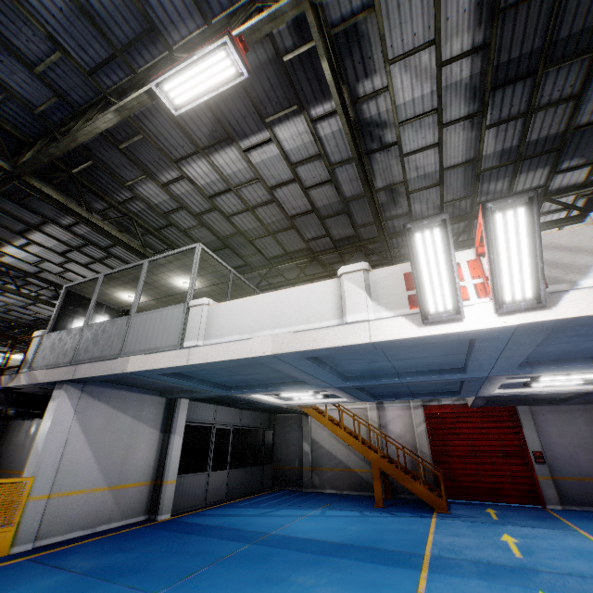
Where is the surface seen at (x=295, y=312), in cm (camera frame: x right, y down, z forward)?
(-3, 33, 595)

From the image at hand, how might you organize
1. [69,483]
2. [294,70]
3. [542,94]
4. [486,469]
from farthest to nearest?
[486,469] > [69,483] > [542,94] > [294,70]

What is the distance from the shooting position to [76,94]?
6578mm

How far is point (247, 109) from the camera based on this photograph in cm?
686

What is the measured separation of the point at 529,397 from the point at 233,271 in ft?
42.4

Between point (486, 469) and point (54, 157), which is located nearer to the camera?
point (54, 157)

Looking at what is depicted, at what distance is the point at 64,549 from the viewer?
698 cm

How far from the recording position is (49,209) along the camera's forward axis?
387 inches

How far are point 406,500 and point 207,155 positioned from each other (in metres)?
15.6

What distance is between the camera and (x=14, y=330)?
66.0 ft

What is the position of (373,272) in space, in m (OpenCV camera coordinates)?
(1.45, -0.44, 5.55)

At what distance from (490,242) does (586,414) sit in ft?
45.3

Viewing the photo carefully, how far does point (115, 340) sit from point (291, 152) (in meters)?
6.87

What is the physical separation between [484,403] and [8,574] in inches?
596

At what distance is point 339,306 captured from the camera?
18.3ft

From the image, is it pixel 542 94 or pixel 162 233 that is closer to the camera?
pixel 542 94

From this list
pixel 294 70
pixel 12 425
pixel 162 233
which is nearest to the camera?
pixel 294 70

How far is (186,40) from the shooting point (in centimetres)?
566

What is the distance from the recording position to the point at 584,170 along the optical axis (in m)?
8.33

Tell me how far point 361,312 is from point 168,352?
4.56 meters

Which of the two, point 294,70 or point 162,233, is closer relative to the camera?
point 294,70

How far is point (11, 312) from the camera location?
17.7 metres

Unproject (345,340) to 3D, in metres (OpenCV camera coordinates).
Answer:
(0.85, 0.77, 5.19)
